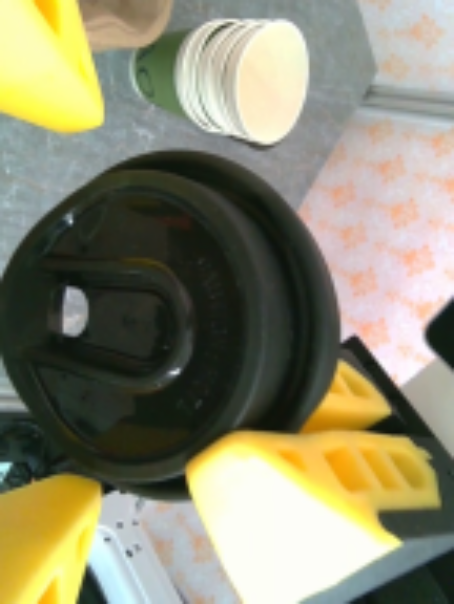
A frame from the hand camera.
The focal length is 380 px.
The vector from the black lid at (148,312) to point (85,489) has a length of 4.4 cm.
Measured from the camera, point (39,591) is 6.2 cm away.
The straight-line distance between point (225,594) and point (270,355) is 74.2 cm.
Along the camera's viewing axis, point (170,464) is 7.6 cm out.
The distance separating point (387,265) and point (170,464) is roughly 65.1 cm.
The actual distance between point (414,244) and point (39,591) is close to 68.7 cm.
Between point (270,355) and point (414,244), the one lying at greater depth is point (414,244).
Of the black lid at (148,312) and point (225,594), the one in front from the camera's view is the black lid at (148,312).
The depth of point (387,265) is 65.1 cm.
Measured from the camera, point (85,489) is 8.8 cm away.
